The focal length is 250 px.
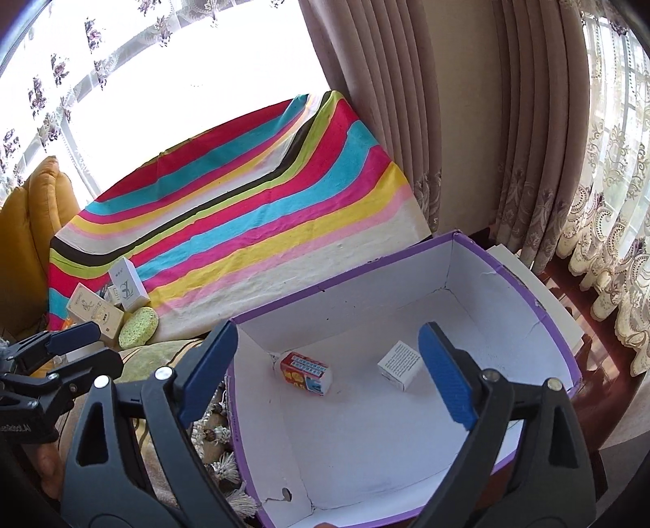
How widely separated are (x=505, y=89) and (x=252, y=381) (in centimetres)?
100.2

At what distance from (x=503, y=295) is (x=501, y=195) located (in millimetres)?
786

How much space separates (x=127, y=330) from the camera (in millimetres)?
265

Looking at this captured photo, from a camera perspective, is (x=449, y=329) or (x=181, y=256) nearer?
(x=449, y=329)

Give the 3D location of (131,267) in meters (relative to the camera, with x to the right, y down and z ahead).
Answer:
(-0.332, 0.025, 0.324)

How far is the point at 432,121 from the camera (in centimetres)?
57.0

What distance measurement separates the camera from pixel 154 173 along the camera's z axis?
2.041 ft

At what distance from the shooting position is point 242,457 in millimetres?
152

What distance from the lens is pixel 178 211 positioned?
1.835 ft

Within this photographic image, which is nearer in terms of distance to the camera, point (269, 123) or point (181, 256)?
point (181, 256)

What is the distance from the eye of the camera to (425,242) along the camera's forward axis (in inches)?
10.95

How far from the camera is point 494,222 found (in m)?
0.929

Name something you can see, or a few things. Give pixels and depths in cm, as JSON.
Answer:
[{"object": "small white carton", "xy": [400, 364], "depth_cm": 25.5}, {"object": "red printed carton", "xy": [306, 373], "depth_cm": 26.6}, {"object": "purple-rimmed box", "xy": [501, 271], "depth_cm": 22.8}]

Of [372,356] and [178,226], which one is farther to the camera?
[178,226]

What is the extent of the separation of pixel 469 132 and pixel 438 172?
0.603 ft

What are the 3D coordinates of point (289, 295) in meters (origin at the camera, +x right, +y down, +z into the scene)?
(-0.044, 0.047, 0.275)

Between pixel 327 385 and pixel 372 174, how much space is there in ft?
1.023

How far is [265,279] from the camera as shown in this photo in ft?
1.008
